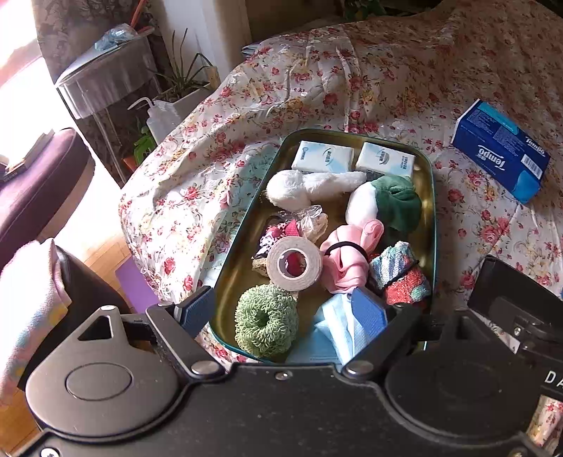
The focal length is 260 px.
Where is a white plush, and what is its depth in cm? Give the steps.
Location: (310, 187)
Opposite edges: (266, 190), (348, 192)
Span in the image = sqrt((348 - 266)^2 + (192 - 190)^2) = 82 px
Physical span: about 8.9 cm
Depth = focal length * physical span / span in the image = 260 * 8.9 / 82 = 28.2 cm
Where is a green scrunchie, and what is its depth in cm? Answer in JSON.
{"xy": [266, 318], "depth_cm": 19.8}
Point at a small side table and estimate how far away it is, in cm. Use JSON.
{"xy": [105, 73], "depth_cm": 49.5}
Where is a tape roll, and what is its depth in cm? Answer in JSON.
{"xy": [293, 264], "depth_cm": 23.1}
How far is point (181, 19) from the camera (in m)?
0.47
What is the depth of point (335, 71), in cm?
35.9
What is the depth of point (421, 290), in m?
0.20
